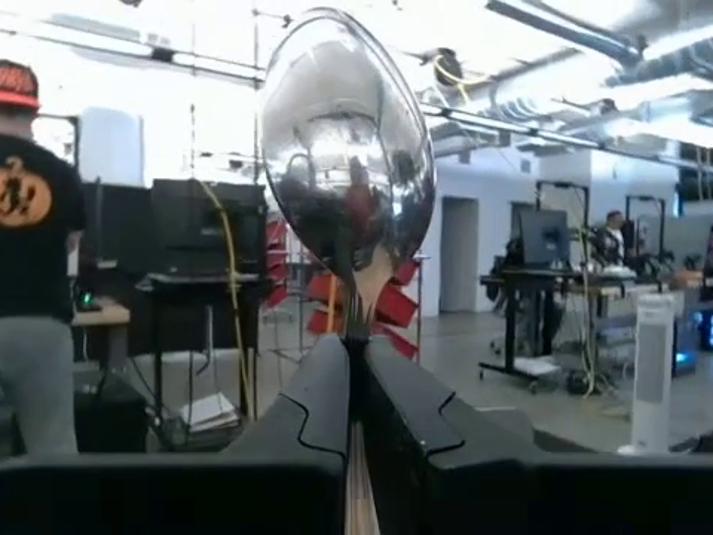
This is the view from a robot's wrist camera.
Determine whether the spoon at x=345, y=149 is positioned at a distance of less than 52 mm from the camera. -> no
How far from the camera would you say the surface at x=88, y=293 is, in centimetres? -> approximately 234.5 cm
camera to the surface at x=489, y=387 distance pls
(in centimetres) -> approximately 360.3 cm
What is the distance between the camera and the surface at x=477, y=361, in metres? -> approximately 4.230 m
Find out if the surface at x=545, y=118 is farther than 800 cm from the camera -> no
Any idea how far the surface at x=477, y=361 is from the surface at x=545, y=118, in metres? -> approximately 2.693 m
